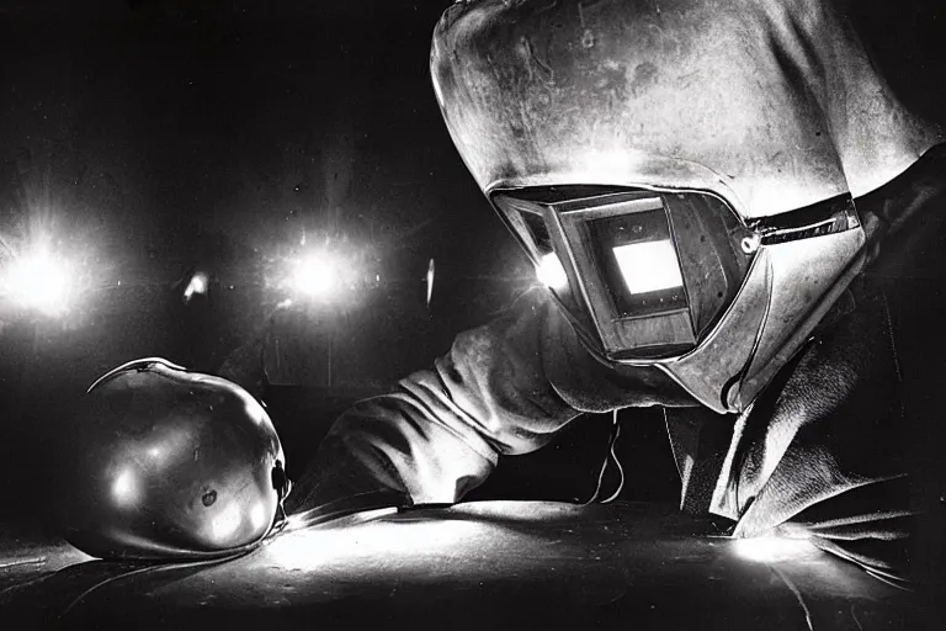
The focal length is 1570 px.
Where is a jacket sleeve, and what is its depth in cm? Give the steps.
Location: (472, 412)
Endpoints: (287, 504), (657, 371)
Span in the image = sqrt((657 - 287)**2 + (504 - 371)**2) = 393 px
Actual span ~ 45.9 cm
Distance from the camera = focal length * actual span / span in the image = 1570 * 45.9 / 393 = 183.4 cm
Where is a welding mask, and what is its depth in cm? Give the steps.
Location: (171, 467)
Endpoints: (68, 465), (282, 470)
Span in the image = sqrt((282 - 68)**2 + (470 - 465)**2) = 214 px
Actual span ~ 21.1 cm
Distance from the camera = focal length * actual span / span in the image = 1570 * 21.1 / 214 = 154.8 cm
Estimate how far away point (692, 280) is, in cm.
151.3
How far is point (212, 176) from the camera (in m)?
2.148
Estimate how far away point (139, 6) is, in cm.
207.7
